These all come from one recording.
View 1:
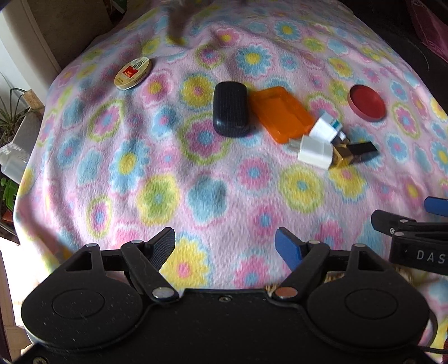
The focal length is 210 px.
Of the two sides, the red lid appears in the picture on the right.
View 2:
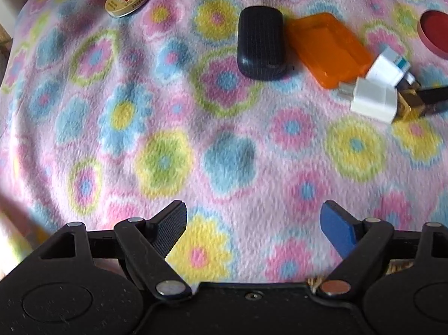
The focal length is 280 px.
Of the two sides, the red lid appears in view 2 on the right.
